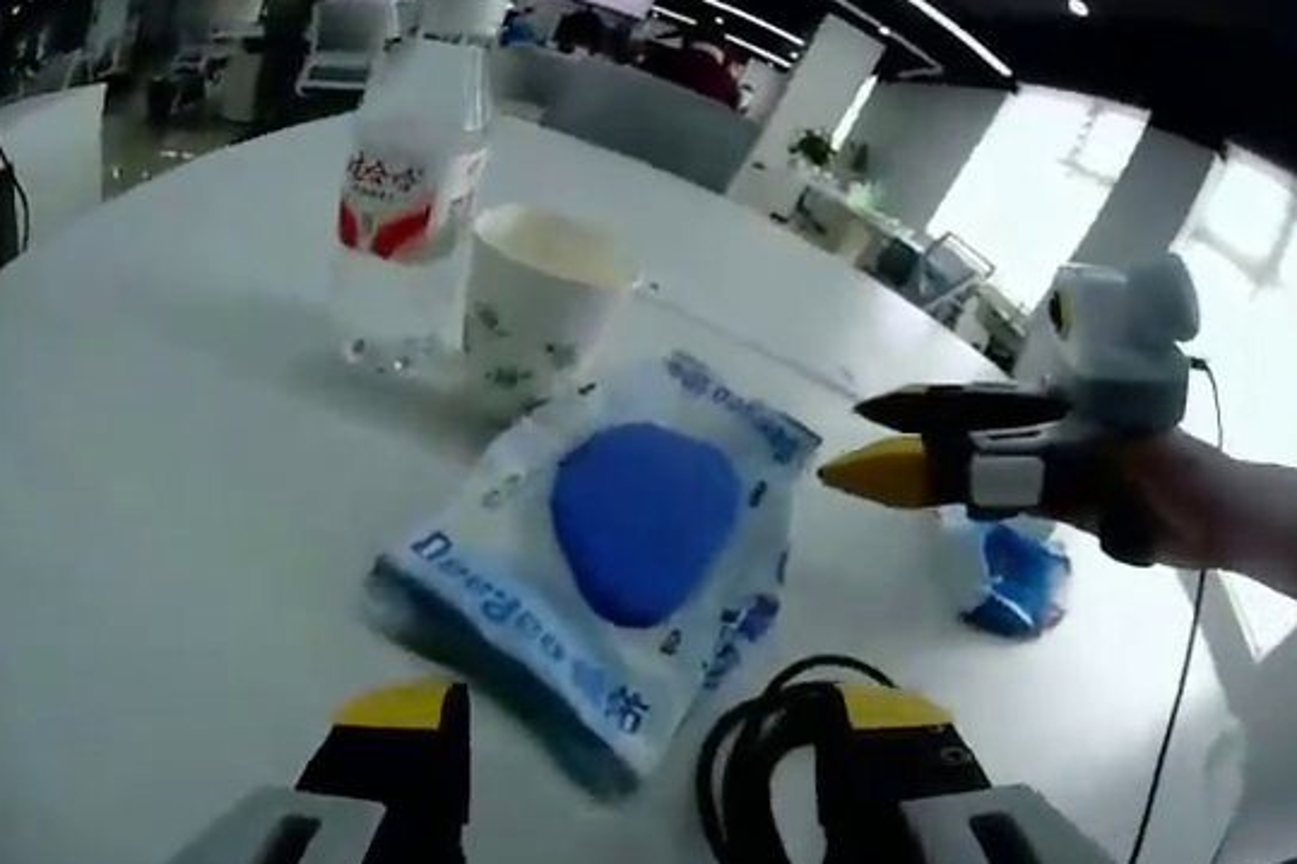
If a sorter got both items wrong, which would it have put in the 'small' bin: the cup or the wipes pack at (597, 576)?
the wipes pack
Suppose a drawer is sized exactly for the cup. Could the wipes pack go in it?
no
